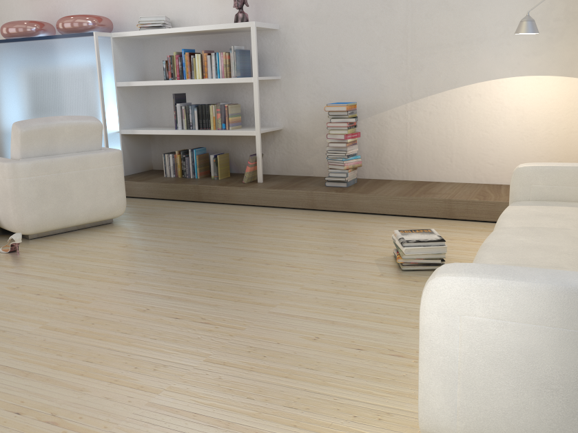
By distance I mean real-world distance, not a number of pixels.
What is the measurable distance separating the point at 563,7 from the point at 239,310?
3.46m

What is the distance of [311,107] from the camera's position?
5629mm

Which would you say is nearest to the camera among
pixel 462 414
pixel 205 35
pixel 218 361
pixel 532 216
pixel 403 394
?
pixel 462 414

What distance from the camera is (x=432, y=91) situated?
5120 millimetres

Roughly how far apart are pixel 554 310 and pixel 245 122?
474 cm

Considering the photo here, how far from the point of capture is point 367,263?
11.8 ft

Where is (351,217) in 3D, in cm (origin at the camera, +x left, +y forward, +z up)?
(-49, 478, -1)

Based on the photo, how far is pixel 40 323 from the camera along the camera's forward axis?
284 centimetres

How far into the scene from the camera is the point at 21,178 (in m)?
4.22

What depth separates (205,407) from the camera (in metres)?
2.07

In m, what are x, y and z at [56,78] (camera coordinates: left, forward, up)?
(2.29, 6.02, 1.36)

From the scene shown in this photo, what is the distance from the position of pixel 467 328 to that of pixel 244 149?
4.63 meters

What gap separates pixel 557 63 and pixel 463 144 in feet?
3.06

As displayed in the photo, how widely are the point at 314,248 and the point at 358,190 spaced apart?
1.20m

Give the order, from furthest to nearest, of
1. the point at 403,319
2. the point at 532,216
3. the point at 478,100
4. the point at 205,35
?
the point at 205,35
the point at 478,100
the point at 532,216
the point at 403,319

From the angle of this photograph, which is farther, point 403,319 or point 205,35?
point 205,35

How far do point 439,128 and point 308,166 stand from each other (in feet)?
4.20

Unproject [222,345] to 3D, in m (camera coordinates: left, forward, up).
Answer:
(0.28, 2.54, -0.54)

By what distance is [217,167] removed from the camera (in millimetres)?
5751

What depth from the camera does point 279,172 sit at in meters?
5.92

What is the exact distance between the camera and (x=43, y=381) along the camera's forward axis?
2.29m

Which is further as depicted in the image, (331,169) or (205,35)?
(205,35)

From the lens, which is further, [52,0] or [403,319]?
[52,0]
